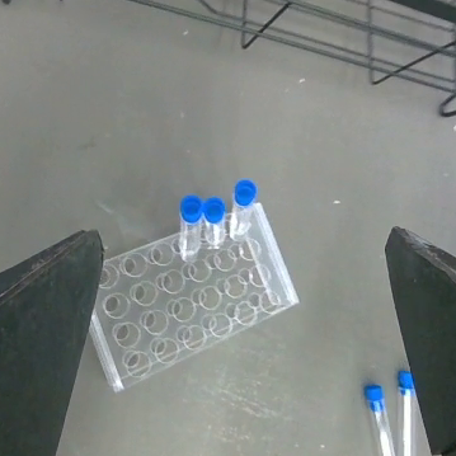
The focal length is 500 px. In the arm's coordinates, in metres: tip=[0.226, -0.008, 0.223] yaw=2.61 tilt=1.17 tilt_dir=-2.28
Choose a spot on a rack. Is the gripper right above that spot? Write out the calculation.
Rack: at (417, 6)
Where the gripper would land: (128, 282)
Offset right in the image ≈ 0.136 m
Offset up in the image ≈ 0.154 m
Image right, in the arm's axes = (cos(yaw), sin(yaw)) = (cos(2.61), sin(2.61)) = (-0.862, 0.507)
Image up, in the arm's axes = (-sin(yaw), cos(yaw)) = (-0.507, -0.862)
Move = offset right * image right + offset up * image up = 0.136 * (-0.862, 0.507) + 0.154 * (-0.507, -0.862) = (-0.195, -0.064) m
Goal = tip + move = (0.226, -0.008) + (-0.195, -0.064) = (0.031, -0.072) m
Length of the move = sqrt((-0.195)^2 + (-0.064)^2) = 0.205 m
Lined up (within 0.02 m)? 0.205 >= 0.02, so no
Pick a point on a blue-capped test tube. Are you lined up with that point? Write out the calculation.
Blue-capped test tube: at (375, 396)
Where the gripper would land: (128, 282)
Offset right in the image ≈ 0.189 m
Offset up in the image ≈ -0.083 m
Image right, in the arm's axes = (cos(yaw), sin(yaw)) = (cos(2.61), sin(2.61)) = (-0.862, 0.507)
Image up, in the arm's axes = (-sin(yaw), cos(yaw)) = (-0.507, -0.862)
Move = offset right * image right + offset up * image up = 0.189 * (-0.862, 0.507) + (-0.083) * (-0.507, -0.862) = (-0.121, 0.167) m
Goal = tip + move = (0.226, -0.008) + (-0.121, 0.167) = (0.105, 0.159) m
Length of the move = sqrt((-0.121)^2 + 0.167^2) = 0.206 m
Lined up (within 0.02 m)? 0.206 >= 0.02, so no
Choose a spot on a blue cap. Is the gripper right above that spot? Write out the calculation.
Blue cap: at (191, 203)
Where the gripper would land: (128, 282)
Offset right in the image ≈ 0.021 m
Offset up in the image ≈ 0.040 m
Image right, in the arm's axes = (cos(yaw), sin(yaw)) = (cos(2.61), sin(2.61)) = (-0.862, 0.507)
Image up, in the arm's axes = (-sin(yaw), cos(yaw)) = (-0.507, -0.862)
Move = offset right * image right + offset up * image up = 0.021 * (-0.862, 0.507) + 0.040 * (-0.507, -0.862) = (-0.038, -0.024) m
Goal = tip + move = (0.226, -0.008) + (-0.038, -0.024) = (0.188, -0.032) m
Length of the move = sqrt((-0.038)^2 + (-0.024)^2) = 0.045 m
Lined up (within 0.02 m)? 0.045 >= 0.02, so no
